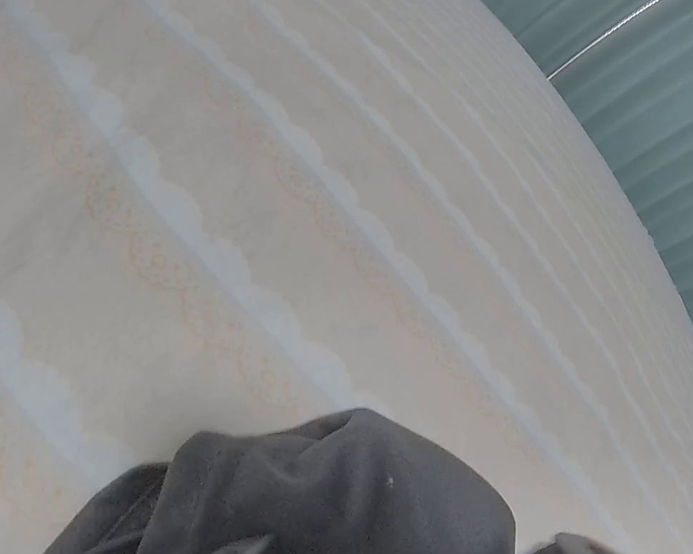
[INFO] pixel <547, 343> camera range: 9.3 inches
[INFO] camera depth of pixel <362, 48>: 11.6 inches
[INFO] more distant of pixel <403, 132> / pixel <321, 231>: pixel <403, 132>
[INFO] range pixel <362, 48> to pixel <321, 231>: 8.2 inches
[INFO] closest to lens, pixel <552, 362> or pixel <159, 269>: pixel <159, 269>
